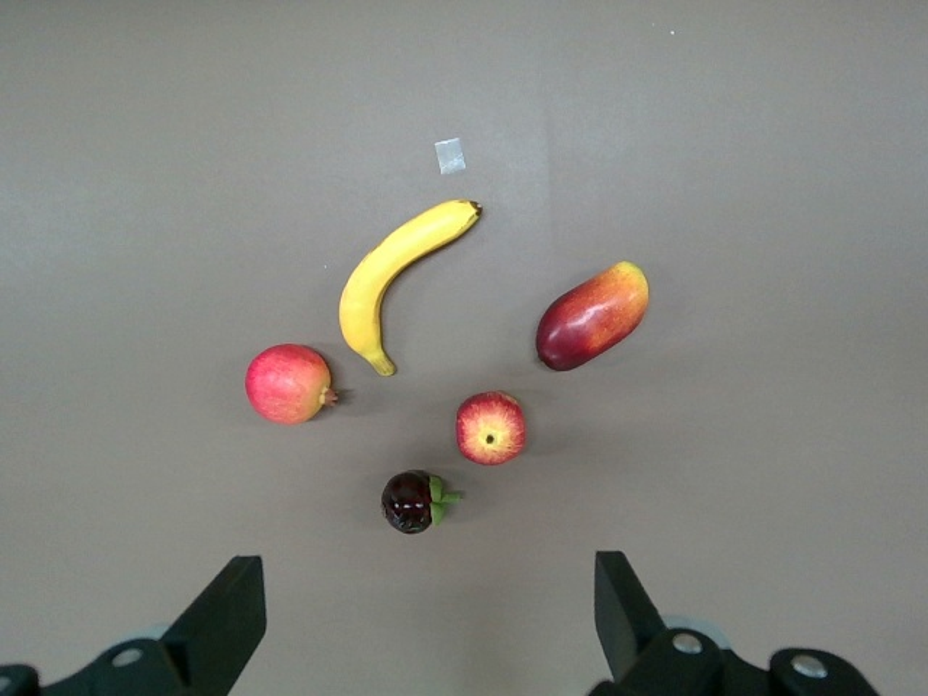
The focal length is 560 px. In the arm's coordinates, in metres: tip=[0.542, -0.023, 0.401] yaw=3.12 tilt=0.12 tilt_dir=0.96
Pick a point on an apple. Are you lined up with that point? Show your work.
Apple: pixel (490, 429)
Where the gripper would land: (485, 340)
Error right in the picture ≈ 0.007 m
Error up in the picture ≈ -0.074 m
Picture right, in the arm's axes = (cos(yaw), sin(yaw)) = (cos(3.12), sin(3.12)) = (-1.000, 0.022)
Picture up, in the arm's axes = (-sin(yaw), cos(yaw)) = (-0.022, -1.000)
Move = error right × picture right + error up × picture up = 0.007 × (-1.000, 0.022) + (-0.074) × (-0.022, -1.000) = (-0.005, 0.074) m
Goal = tip + move = (0.542, -0.023) + (-0.005, 0.074) = (0.537, 0.051) m
Length of the move = √((-0.005)² + 0.074²) = 0.074 m
Lined up (within 0.02 m)? 0.074 ≥ 0.02, so no
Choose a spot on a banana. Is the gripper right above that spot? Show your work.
Banana: pixel (374, 274)
Where the gripper would land: (485, 340)
Error right in the picture ≈ -0.100 m
Error up in the picture ≈ 0.069 m
Picture right, in the arm's axes = (cos(yaw), sin(yaw)) = (cos(3.12), sin(3.12)) = (-1.000, 0.022)
Picture up, in the arm's axes = (-sin(yaw), cos(yaw)) = (-0.022, -1.000)
Move = error right × picture right + error up × picture up = -0.100 × (-1.000, 0.022) + 0.069 × (-0.022, -1.000) = (0.098, -0.071) m
Goal = tip + move = (0.542, -0.023) + (0.098, -0.071) = (0.640, -0.094) m
Length of the move = √(0.098² + (-0.071)²) = 0.121 m
Lined up (within 0.02 m)? 0.121 ≥ 0.02, so no
